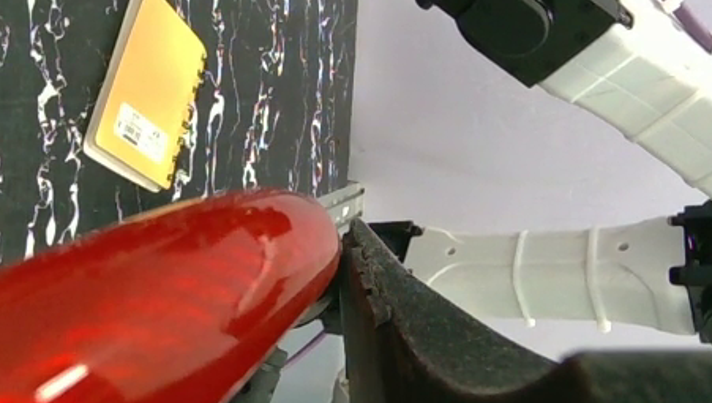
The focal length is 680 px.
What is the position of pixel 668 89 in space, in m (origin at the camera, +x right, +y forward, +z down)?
(0.152, 0.344, -0.055)

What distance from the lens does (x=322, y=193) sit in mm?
767

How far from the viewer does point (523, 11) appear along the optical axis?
30.7 cm

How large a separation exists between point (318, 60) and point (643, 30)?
0.418 metres

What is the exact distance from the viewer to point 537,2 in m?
0.310

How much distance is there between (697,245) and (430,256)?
0.176 meters

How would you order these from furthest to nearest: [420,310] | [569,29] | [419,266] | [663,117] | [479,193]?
[479,193] → [419,266] → [663,117] → [569,29] → [420,310]

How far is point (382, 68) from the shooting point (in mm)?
835

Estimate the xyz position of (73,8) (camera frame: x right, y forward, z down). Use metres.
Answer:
(-0.150, 0.342, -0.102)

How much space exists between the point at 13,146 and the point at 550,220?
632mm

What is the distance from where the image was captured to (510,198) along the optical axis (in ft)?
2.699

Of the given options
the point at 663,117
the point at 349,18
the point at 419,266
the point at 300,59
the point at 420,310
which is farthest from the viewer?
the point at 349,18

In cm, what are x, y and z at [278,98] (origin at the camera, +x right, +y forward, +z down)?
(-7.1, 61.7, -9.4)

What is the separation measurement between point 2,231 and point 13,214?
0.034 feet

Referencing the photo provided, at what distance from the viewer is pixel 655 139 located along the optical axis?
369mm

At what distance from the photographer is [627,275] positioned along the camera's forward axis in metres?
0.460

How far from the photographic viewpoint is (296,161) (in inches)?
26.62

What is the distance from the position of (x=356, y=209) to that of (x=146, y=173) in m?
0.482

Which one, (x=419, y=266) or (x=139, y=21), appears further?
(x=419, y=266)

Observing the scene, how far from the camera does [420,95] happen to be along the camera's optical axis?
83.0 centimetres

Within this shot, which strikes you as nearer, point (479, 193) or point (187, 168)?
point (187, 168)

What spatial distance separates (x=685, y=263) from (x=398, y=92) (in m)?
0.454

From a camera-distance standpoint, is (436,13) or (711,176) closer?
(711,176)
